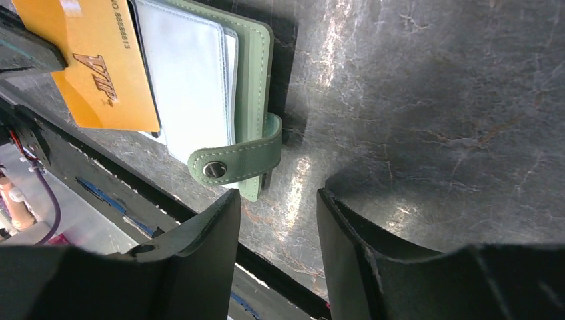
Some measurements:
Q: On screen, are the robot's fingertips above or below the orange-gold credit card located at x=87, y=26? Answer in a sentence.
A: The robot's fingertips appear below the orange-gold credit card located at x=87, y=26 in the picture.
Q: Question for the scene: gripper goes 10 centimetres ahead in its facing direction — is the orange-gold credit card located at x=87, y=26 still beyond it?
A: No.
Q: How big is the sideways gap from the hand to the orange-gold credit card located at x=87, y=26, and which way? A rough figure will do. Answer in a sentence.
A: The lateral shift required before the jaws line up with the orange-gold credit card located at x=87, y=26 is 0.10 metres to the left.
